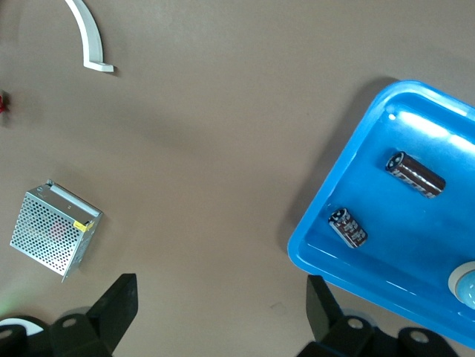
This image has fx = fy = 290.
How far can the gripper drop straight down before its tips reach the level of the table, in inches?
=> 9.3 inches
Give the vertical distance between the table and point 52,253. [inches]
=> 1.5 inches
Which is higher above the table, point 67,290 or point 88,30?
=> point 88,30
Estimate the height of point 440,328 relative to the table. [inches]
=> 1.2 inches
